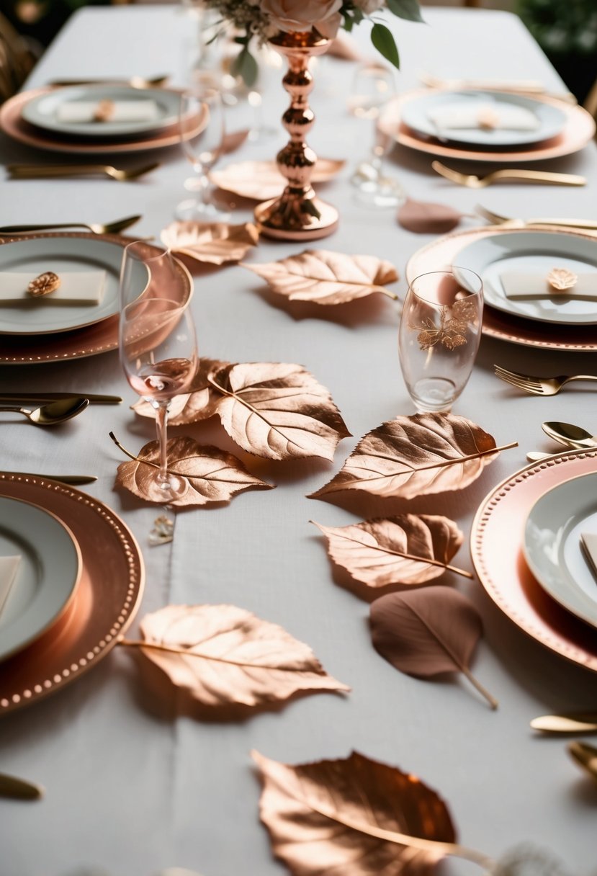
1. How far away does the gold fork at x=507, y=177 sit from the point where this was shot?
A. 0.2 m B. 1.8 m C. 0.9 m D. 0.4 m
B.
2. Is it more than 3 m from the camera to the spot at pixel x=251, y=465?
A. No B. Yes
A.
3. Which sits in front relative to the camera, the scattered leaf decor at x=230, y=656 or the folded white napkin at x=483, y=117?
A. the scattered leaf decor B. the folded white napkin
A.
4. Let me know the depth of the white dinner plate at x=482, y=134.
A. 5.1 m B. 1.9 m C. 3.1 m
B.
5. From the camera, how far is the rose gold charger plate at x=535, y=151?
A. 1.8 m B. 3.6 m C. 7.1 m
A.
6. Does the spot at pixel x=408, y=215 or the spot at pixel x=463, y=608 sit farther from the camera?
A. the spot at pixel x=408, y=215 B. the spot at pixel x=463, y=608
A.
7. What's the camera's distance to the spot at pixel x=57, y=676?
A. 0.2 m B. 0.4 m C. 1.1 m D. 0.6 m
C.
